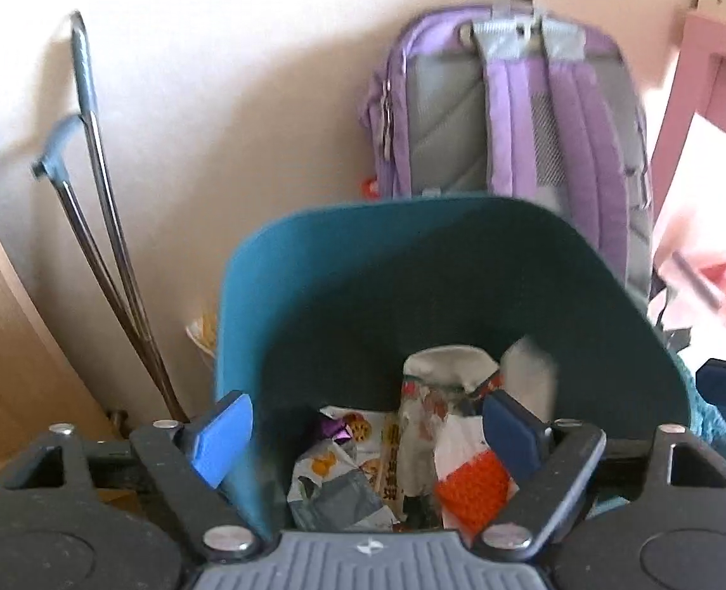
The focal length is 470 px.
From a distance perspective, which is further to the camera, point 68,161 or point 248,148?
point 248,148

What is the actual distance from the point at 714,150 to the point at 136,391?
3.709ft

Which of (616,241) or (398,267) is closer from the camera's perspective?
(398,267)

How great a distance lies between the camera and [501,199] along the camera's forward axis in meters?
0.303

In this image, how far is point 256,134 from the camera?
0.506 meters

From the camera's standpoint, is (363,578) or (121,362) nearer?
(363,578)

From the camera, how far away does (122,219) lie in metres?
0.531

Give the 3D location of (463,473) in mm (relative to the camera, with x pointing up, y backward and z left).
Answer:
(-121, -302, -68)

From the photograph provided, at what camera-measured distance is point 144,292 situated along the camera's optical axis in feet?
2.001

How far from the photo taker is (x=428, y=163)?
446 millimetres

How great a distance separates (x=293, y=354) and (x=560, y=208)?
31.2cm

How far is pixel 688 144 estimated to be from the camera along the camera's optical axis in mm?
544

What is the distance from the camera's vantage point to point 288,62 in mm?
459

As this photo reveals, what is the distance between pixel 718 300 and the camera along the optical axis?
0.734m

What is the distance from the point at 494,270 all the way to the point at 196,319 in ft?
1.553

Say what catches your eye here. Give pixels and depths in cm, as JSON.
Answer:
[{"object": "orange packet", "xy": [467, 490], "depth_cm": 29.1}, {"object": "white tissue", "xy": [527, 376], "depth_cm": 33.6}]

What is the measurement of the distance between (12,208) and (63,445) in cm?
56.4

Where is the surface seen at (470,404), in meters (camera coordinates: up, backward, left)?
(-0.088, -0.367, -0.086)
